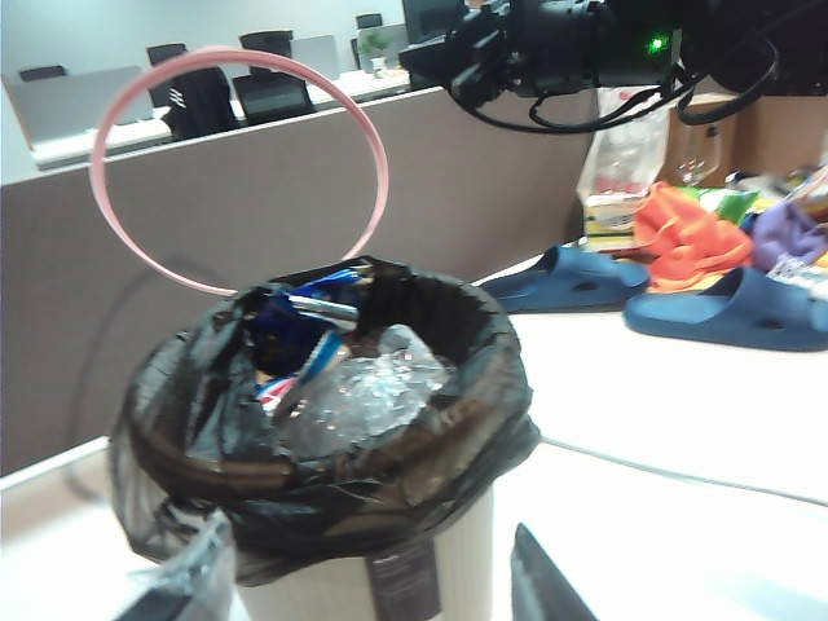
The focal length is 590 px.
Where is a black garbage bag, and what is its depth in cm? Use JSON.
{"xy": [375, 497], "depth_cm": 27.1}
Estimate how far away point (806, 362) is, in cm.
73.9
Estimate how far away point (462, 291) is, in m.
0.442
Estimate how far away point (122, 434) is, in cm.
34.7
